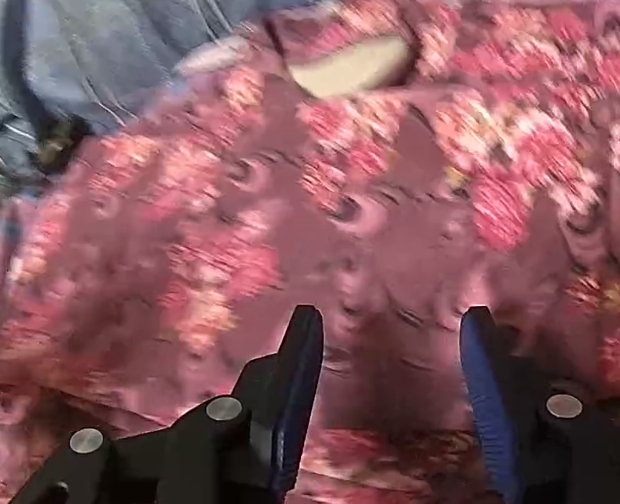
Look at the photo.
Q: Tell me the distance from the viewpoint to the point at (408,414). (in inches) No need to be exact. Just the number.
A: 5
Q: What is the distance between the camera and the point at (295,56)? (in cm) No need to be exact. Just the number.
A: 25
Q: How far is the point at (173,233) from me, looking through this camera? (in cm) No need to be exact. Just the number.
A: 22
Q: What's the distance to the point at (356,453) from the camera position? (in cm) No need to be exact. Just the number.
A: 12
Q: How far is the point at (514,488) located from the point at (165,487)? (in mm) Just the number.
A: 55
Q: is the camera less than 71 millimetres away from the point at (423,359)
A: No
